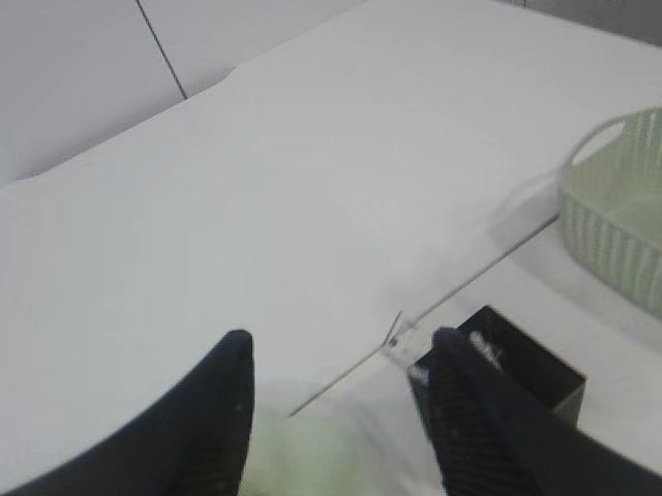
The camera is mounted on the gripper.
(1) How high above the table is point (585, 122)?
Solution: Its height is 0.0 cm.
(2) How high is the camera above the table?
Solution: It's 38.9 cm up.
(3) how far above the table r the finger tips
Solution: I'd estimate 28.3 cm.
